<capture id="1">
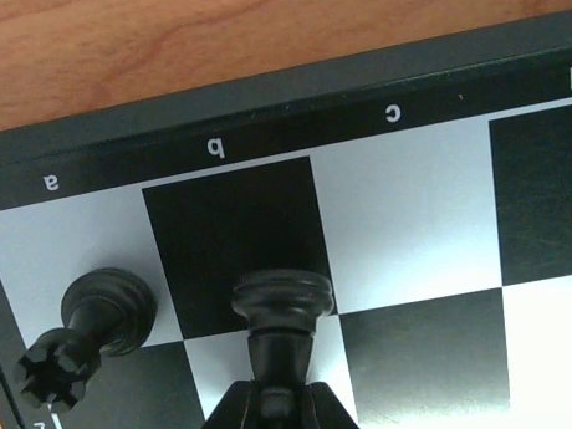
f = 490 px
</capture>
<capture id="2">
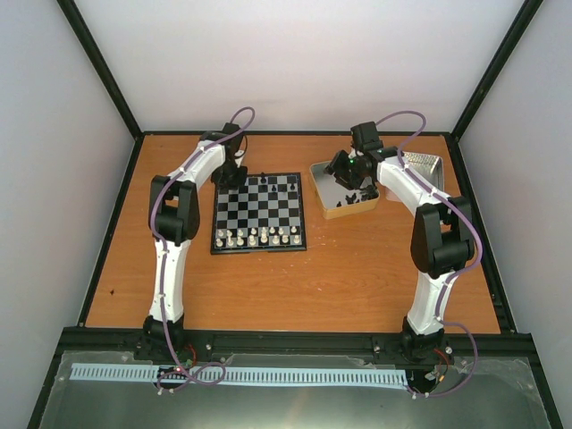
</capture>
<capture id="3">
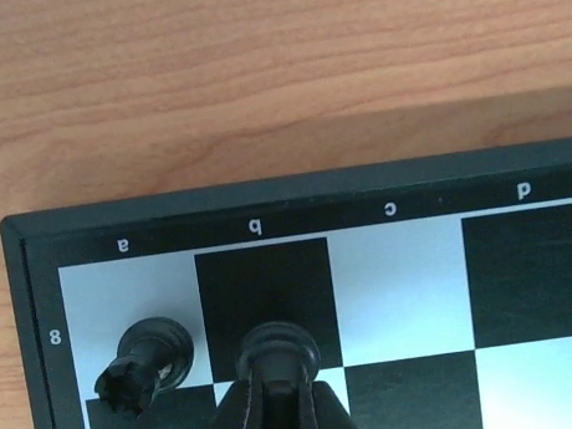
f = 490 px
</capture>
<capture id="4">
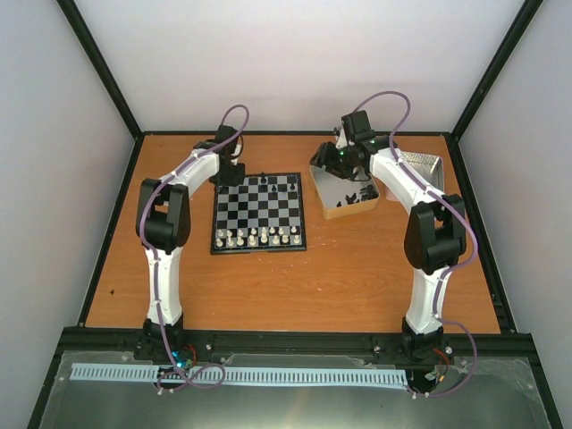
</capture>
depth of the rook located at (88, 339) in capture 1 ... 7.4 centimeters
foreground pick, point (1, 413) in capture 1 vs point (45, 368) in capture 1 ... point (45, 368) in capture 1
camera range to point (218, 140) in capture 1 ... 8.7 centimeters
